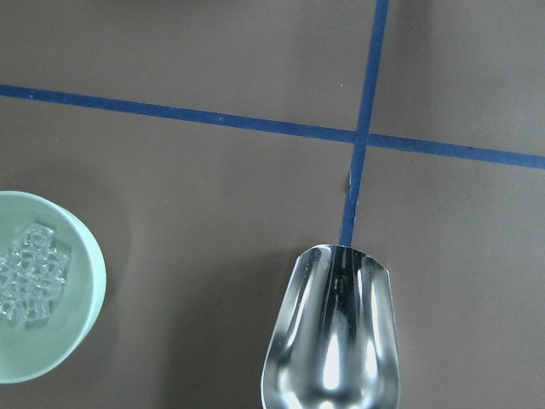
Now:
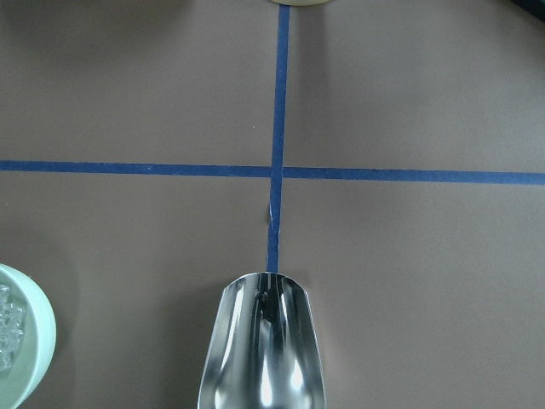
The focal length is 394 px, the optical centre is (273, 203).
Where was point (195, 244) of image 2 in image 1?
[263, 206]
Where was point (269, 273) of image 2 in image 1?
[345, 247]
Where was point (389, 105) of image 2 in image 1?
[494, 78]
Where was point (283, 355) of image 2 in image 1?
[355, 337]
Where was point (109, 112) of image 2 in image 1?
[181, 52]
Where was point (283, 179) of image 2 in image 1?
[368, 146]
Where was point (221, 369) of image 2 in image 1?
[288, 344]
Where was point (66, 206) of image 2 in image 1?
[124, 150]
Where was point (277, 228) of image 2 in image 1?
[355, 199]
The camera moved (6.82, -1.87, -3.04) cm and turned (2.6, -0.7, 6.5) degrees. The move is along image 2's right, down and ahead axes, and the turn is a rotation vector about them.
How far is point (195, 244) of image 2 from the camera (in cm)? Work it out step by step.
Same point in image 1: (263, 206)
Lens distortion: small
Without the rotation = (263, 206) rotated by (-2.6, 0.7, -6.5) degrees = (269, 225)
Disparity in x = 269 - 195 = 74 px
Pixels from centre = 269 - 273 = -4 px
Depth = (focal length · move right - pixels from centre · move ahead) / disparity = (394 · 6.82 - (-4) · (-3.04)) / 74 = (2687.08 - 12.16) / 74 = 2674.92 / 74 = 36.1 cm
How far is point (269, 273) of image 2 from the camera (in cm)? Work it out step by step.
Same point in image 1: (345, 247)
Lens distortion: small
Without the rotation = (345, 247) rotated by (-2.6, 0.7, -6.5) degrees = (356, 256)
Disparity in x = 356 - 269 = 87 px
Pixels from centre = 356 - 273 = 83 px
Depth = (focal length · move right - pixels from centre · move ahead) / disparity = (394 · 6.82 - 83 · (-3.04)) / 87 = (2687.08 - (-252.32)) / 87 = 2939.4 / 87 = 33.8 cm
